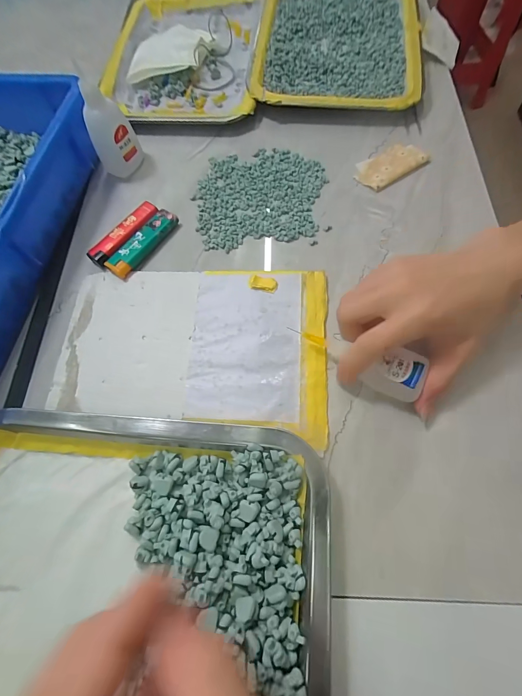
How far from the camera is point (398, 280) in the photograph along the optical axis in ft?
0.722

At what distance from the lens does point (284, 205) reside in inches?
12.46

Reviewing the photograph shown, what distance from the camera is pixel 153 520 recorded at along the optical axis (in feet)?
0.693

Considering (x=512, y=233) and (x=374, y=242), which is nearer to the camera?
(x=512, y=233)

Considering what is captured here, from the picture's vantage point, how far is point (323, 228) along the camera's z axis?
30.5 cm

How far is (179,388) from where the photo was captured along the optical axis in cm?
25.1

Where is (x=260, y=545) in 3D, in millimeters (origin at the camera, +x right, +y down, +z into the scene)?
(0, 116, 191)

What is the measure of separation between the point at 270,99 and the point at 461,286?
300 millimetres

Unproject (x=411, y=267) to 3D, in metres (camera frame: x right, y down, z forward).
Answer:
(0.104, -0.056, 0.225)

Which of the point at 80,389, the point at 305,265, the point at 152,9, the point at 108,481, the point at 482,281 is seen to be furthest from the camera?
the point at 152,9

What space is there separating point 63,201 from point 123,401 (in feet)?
0.697

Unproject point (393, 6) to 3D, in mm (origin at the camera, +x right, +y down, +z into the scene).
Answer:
(179, -462, 438)

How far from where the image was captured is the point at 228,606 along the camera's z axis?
0.609 ft

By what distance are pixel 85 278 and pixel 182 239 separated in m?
0.096

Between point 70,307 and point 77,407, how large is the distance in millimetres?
92

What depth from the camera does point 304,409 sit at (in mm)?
240

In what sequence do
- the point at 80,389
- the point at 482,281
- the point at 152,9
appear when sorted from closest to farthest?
the point at 482,281 < the point at 80,389 < the point at 152,9

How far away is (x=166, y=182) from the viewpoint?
338 mm

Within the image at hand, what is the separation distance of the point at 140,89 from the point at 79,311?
1.016 feet

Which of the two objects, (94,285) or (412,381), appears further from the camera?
(94,285)

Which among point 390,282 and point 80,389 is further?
point 80,389

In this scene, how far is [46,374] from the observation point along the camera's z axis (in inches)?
10.35

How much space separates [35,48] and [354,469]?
0.709 m
